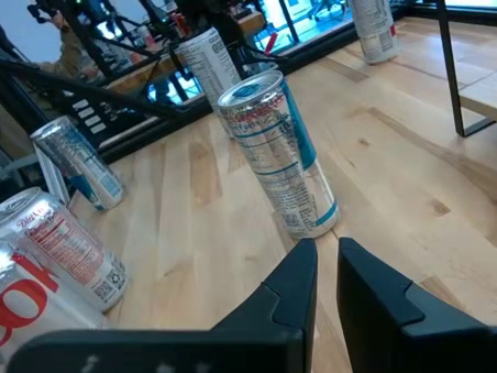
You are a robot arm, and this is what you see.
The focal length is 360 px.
> How far is the blue-and-silver can from my fingertips? [cm] Leave out the unit.
16.4
